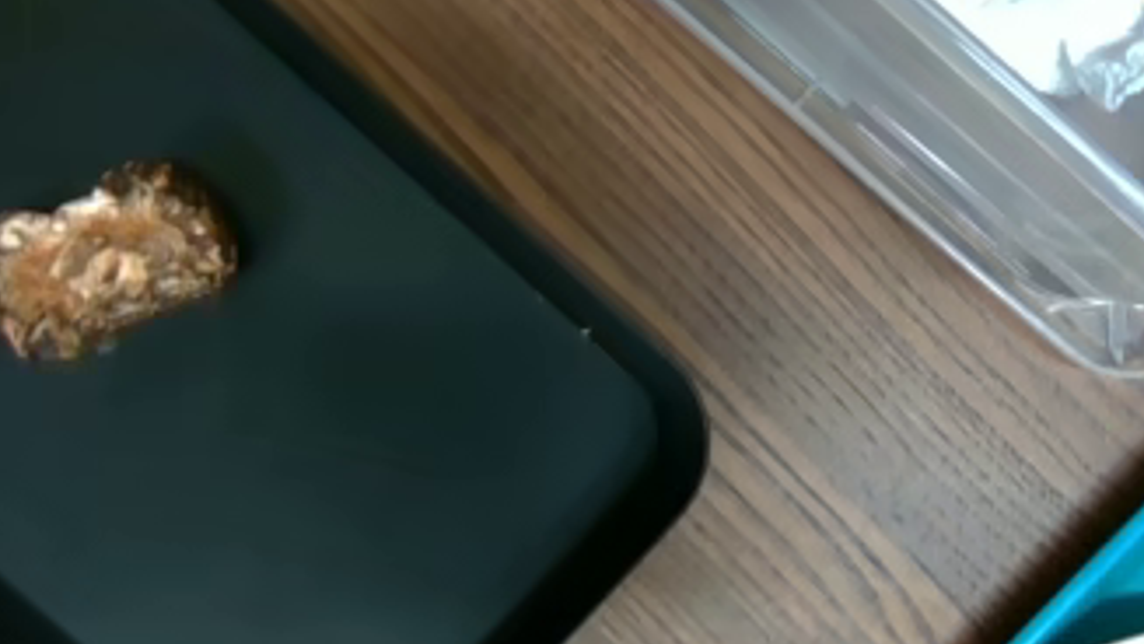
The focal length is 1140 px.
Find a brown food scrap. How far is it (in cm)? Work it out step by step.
Pixel: (78, 271)
Opposite edges: (71, 205), (121, 331)
Span in the image = √((121 - 71)² + (331 - 205)²) = 136 px
Actual span ≈ 3.2 cm
Depth = focal length · actual span / span in the image = 1140 · 3.2 / 136 = 26.8 cm
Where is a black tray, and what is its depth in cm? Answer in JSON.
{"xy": [232, 547], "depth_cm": 29.6}
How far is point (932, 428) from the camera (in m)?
0.30
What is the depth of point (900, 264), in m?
0.30
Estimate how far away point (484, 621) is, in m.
0.30
